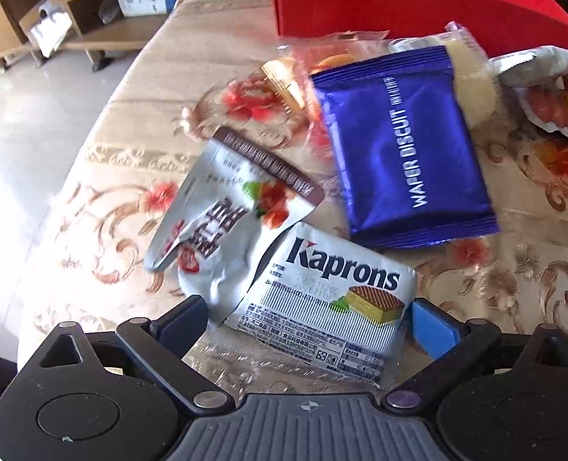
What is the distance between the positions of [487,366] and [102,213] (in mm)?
212

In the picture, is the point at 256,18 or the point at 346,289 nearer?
the point at 346,289

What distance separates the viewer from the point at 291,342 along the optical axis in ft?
0.444

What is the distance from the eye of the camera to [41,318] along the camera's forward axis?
6.31 inches

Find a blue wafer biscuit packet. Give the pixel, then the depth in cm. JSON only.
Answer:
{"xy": [402, 147], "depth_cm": 14.8}

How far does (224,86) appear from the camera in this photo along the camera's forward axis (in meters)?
0.222

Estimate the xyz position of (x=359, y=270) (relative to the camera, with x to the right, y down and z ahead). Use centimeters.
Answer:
(3.2, 1.7, 13.8)

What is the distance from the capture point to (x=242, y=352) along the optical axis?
14.7cm

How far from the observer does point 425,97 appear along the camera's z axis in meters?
0.144

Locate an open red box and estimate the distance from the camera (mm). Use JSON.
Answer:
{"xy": [424, 6], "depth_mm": 193}

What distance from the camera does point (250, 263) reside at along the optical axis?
5.88 inches

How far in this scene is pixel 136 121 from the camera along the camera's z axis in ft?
0.712

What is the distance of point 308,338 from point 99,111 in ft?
2.411

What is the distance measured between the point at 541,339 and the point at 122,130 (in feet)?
0.869

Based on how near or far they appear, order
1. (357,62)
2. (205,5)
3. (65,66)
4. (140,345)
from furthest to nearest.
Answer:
(65,66), (205,5), (357,62), (140,345)

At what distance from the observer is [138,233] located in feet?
0.583

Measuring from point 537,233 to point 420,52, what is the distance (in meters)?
0.130

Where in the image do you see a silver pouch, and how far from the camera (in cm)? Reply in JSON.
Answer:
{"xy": [227, 230], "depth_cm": 15.6}

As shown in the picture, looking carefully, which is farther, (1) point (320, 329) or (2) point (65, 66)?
(2) point (65, 66)

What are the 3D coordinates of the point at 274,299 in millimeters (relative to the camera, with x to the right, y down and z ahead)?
(-4, 29, 139)
